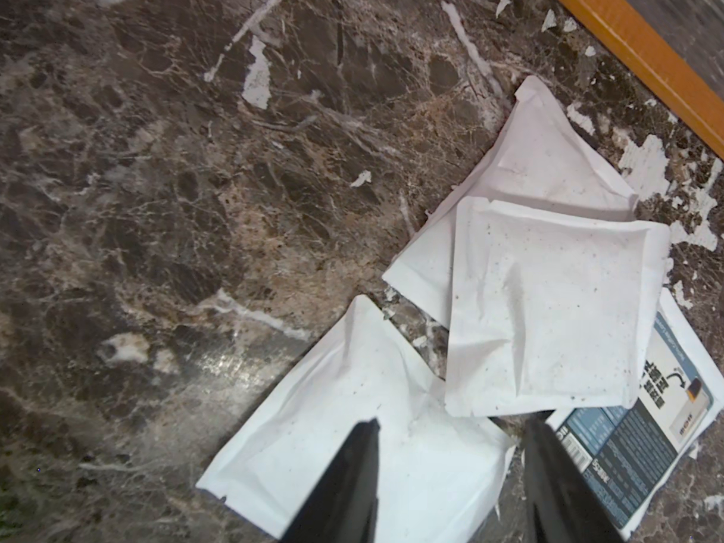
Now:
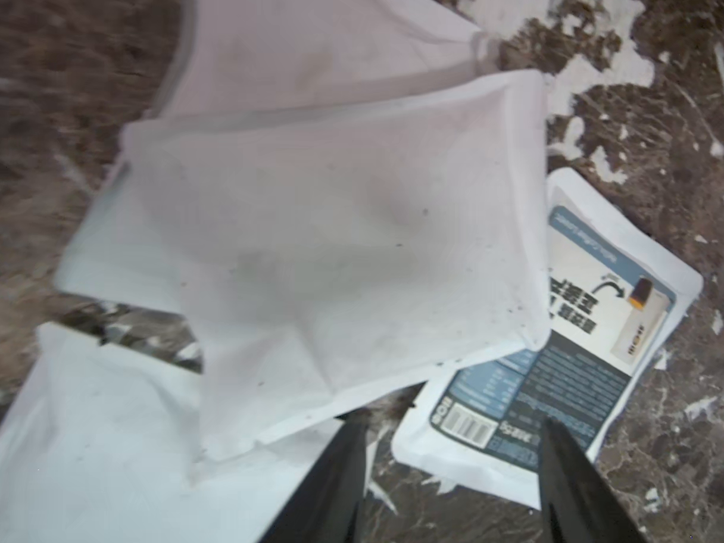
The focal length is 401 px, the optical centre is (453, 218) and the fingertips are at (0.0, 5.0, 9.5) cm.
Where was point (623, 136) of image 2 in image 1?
[694, 278]
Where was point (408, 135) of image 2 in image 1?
[597, 241]
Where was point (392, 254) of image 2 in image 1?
[573, 310]
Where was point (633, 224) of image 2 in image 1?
[696, 337]
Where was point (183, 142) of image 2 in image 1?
[493, 212]
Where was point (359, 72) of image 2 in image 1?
[575, 199]
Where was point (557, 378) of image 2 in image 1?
[633, 436]
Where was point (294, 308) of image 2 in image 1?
[515, 328]
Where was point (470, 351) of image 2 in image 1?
[593, 394]
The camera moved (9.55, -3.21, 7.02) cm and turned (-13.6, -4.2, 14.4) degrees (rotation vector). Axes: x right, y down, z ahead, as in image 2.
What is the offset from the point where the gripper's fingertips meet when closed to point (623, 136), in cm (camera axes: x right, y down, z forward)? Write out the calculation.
In image 1: (694, 278)
Lens distortion: small
With the camera's turn undone = (694, 278) rotated by (13.6, 4.2, -14.4) degrees = (734, 114)
Shift in x = 734 - 623 = 111 px
Pixels from centre = 734 - 453 = 281 px
Depth = (focal length · move right - pixels from centre · move ahead) / shift = (401 · 9.55 - 281 · 7.02) / 111 = (3829.55 - 1972.62) / 111 = 1856.93 / 111 = 16.7 cm
Right of the camera ≈ 7.1 cm
Down from the camera ≈ -3.2 cm
From the fingertips = (right, down, depth) - fingertips = (7.1, -3.2, 16.7) - (0.0, 5.0, 9.5) = (7.1, -8.2, 7.2) cm
Would the fingertips close on that exact spot? no
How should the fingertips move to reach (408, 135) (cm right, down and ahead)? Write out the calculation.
In image 1: (597, 241)
Lens distortion: small
With the camera's turn undone = (597, 241) rotated by (13.6, 4.2, -14.4) degrees = (624, 102)
Shift in x = 624 - 408 = 216 px
Pixels from centre = 624 - 453 = 171 px
Depth = (focal length · move right - pixels from centre · move ahead) / shift = (401 · 9.55 - 171 · 7.02) / 216 = (3829.55 - 1200.42) / 216 = 2629.13 / 216 = 12.2 cm
Right of the camera = (x - centre x) · depth / focal length = (408 - 453) · 12.2 / 401 = -1.4 cm
Down from the camera = (y - centre y) · depth / focal length = (135 - 218) · 12.2 / 401 = -2.5 cm
From the fingertips = (right, down, depth) - fingertips = (-1.4, -2.5, 12.2) - (0.0, 5.0, 9.5) = (-1.4, -7.5, 2.7) cm
Would the fingertips close on that exact spot? no
